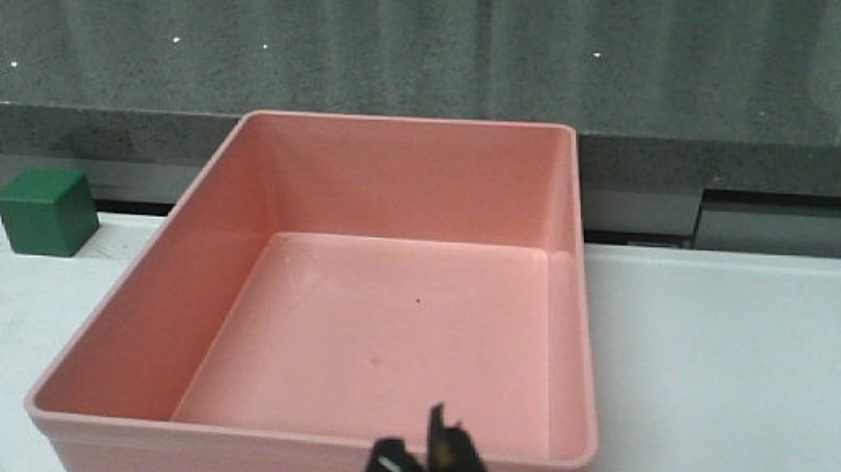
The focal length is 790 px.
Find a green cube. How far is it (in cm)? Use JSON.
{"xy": [49, 217], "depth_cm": 58.9}
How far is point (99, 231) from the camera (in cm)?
63.9
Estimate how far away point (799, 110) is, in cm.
59.3
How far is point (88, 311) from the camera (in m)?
0.555
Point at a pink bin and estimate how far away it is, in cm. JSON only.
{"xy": [354, 272], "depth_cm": 58.1}
